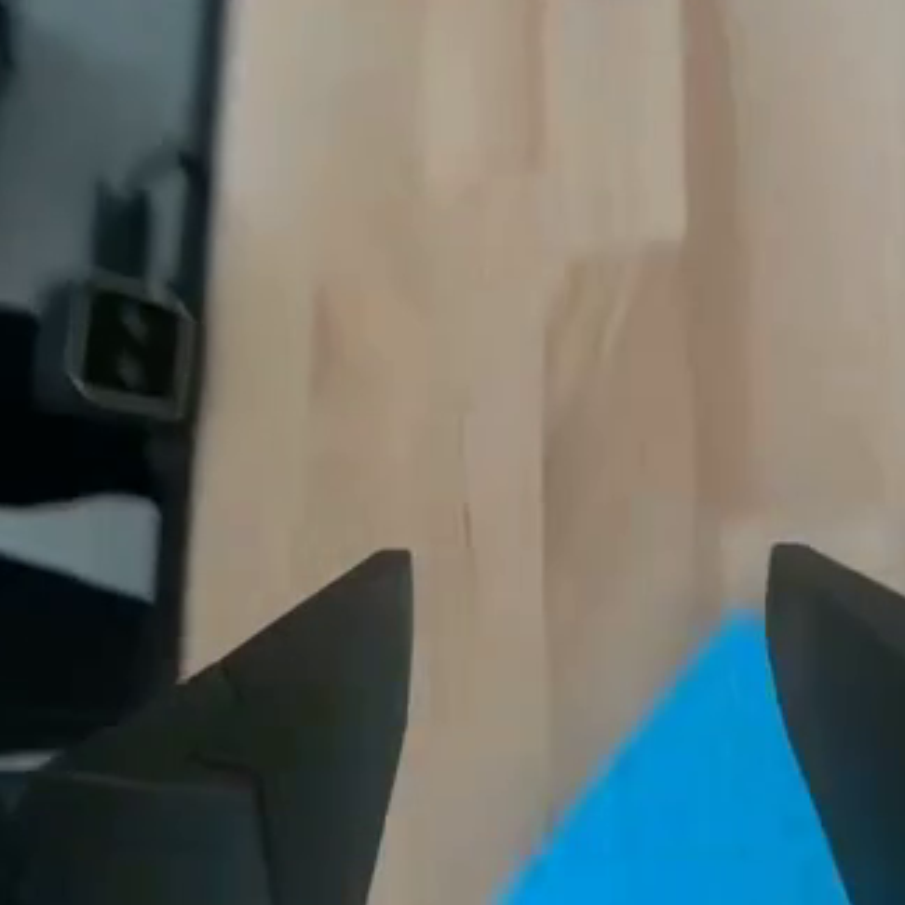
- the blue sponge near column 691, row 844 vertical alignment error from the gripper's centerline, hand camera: 108 millimetres down.
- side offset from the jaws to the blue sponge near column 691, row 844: 31 millimetres to the right.
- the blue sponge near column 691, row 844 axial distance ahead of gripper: 67 millimetres.
